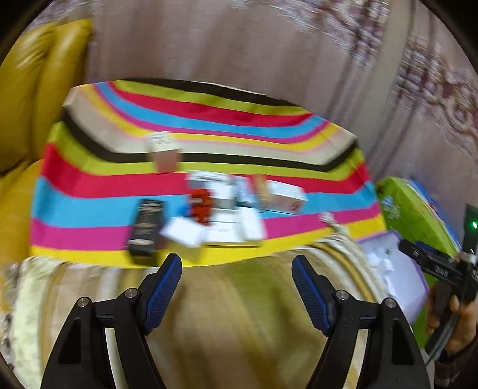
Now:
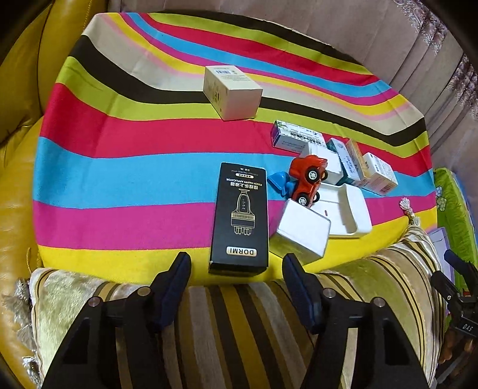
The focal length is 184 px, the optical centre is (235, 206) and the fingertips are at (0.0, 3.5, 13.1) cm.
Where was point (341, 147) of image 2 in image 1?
[243, 181]
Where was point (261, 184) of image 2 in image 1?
[160, 209]
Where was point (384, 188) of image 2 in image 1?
[293, 206]
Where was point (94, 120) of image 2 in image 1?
[73, 172]
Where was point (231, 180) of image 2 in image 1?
[141, 207]
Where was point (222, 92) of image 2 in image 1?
[152, 153]
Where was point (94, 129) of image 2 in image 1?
[73, 178]
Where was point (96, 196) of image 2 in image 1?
[70, 220]
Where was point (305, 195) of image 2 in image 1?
[195, 216]
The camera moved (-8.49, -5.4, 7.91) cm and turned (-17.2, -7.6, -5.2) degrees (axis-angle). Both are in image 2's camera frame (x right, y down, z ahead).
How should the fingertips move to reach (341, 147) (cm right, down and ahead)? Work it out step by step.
Match in image 1: (243, 181)
Lens distortion: too large to triangulate
Estimated depth ≈ 20.9 cm
Right of the camera ≈ 14.3 cm
Down from the camera ≈ -7.9 cm
Offset = (right, down, depth) − fingertips = (14.3, -7.9, 20.9) − (0.0, 3.5, 13.1) = (14.3, -11.4, 7.8) cm
Is that point where the fingertips would close? no
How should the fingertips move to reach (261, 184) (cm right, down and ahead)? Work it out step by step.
Match in image 1: (160, 209)
Lens distortion: too large to triangulate
Estimated depth ≈ 14.2 cm
Right of the camera = (x − centre x) × depth / focal length = (261 − 235) × 14.2 / 184 = 2.0 cm
Down from the camera = (y − centre y) × depth / focal length = (184 − 206) × 14.2 / 184 = -1.7 cm
Offset = (right, down, depth) − fingertips = (2.0, -1.7, 14.2) − (0.0, 3.5, 13.1) = (2.0, -5.2, 1.1) cm
Is that point where the fingertips would close? no
